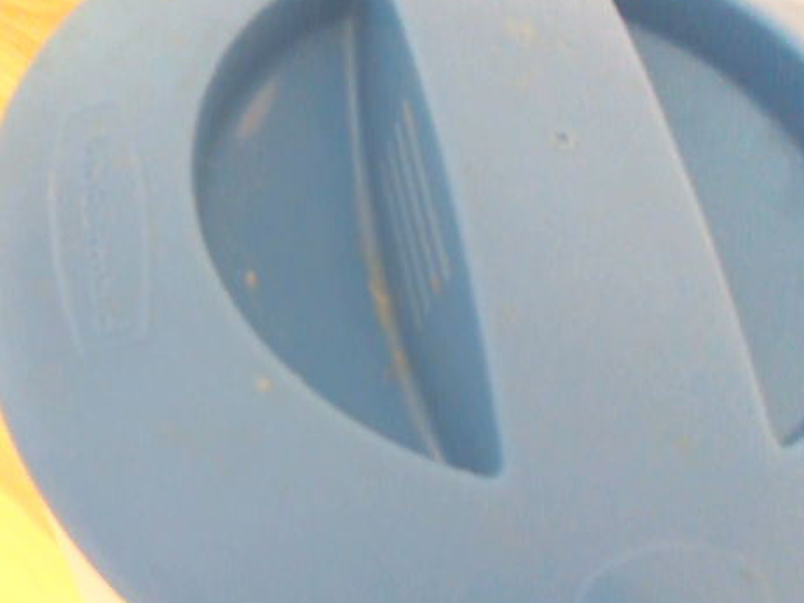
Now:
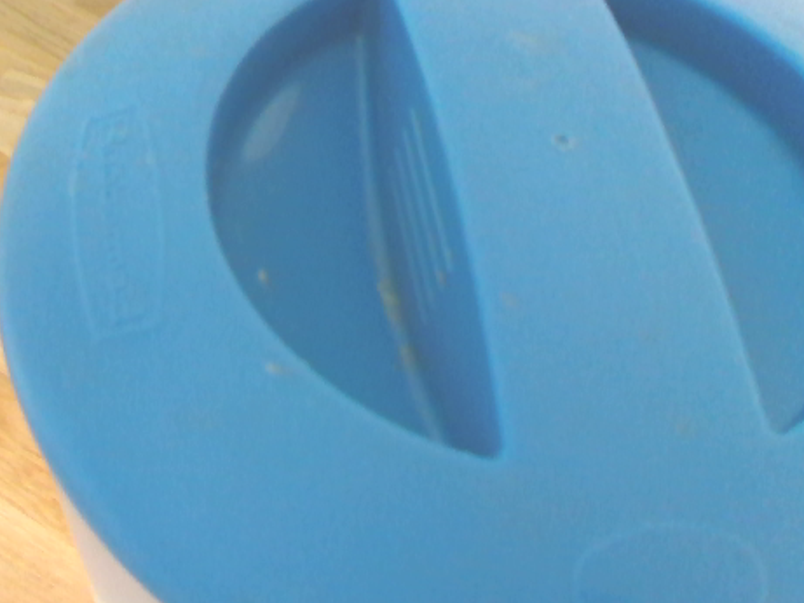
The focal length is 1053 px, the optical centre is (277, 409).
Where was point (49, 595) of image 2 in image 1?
out of view
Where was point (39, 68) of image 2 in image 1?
out of view
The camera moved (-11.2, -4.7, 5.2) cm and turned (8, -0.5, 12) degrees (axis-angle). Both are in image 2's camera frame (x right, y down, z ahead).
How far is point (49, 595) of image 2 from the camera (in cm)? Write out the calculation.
Match in image 1: out of view, so can't triangulate
Depth ~ 46.4 cm
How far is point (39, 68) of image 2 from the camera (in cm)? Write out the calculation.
Match in image 1: out of view, so can't triangulate
Depth ~ 57.0 cm
